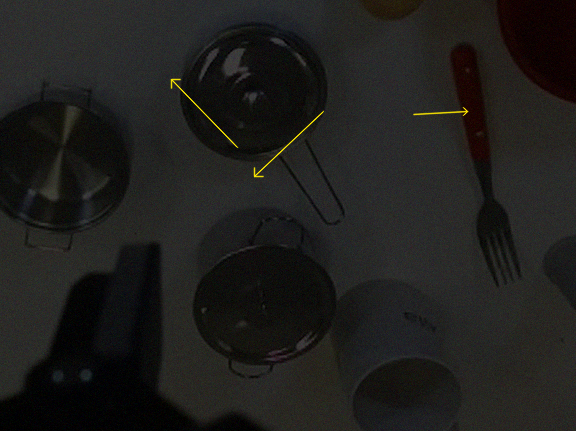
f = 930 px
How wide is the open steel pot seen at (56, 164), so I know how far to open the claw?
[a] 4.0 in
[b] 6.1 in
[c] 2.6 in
a
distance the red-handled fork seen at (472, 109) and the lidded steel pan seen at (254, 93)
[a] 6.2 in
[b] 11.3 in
a
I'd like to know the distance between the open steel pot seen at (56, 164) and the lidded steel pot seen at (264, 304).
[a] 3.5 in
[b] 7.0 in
b
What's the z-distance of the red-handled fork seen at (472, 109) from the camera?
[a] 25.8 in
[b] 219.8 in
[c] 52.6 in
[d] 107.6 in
a
